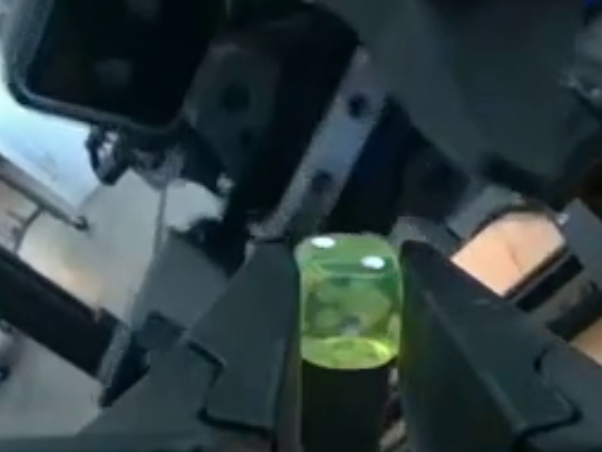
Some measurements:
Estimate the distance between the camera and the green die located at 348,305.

9.8 cm

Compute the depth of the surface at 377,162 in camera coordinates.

17.9 cm

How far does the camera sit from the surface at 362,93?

17.3 cm

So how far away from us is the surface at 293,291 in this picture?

8.9 cm

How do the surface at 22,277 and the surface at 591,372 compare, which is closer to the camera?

The surface at 591,372

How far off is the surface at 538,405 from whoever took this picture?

6.6 cm

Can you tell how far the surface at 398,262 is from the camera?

10.1 cm

